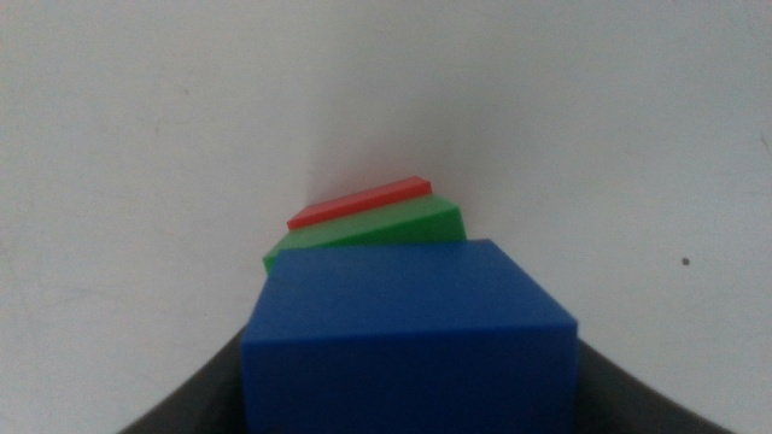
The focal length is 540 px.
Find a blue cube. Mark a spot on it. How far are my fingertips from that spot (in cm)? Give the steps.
Where the fingertips would meet: pixel (408, 351), depth ≈ 11.9 cm
Blue cube: pixel (410, 333), depth ≈ 9.7 cm
Forward = object depth - fingertip depth = 9.7 - 11.9 = -2.2 cm
Right of the fingertips ≈ 0.0 cm
Down from the fingertips ≈ -0.8 cm
Straight-line distance = √(forward² + right² + down²) = √((-2.2)² + 0.0² + (-0.8)²) = 2.3 cm
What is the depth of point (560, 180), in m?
0.238
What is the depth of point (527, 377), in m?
0.099
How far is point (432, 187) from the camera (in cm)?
23.7
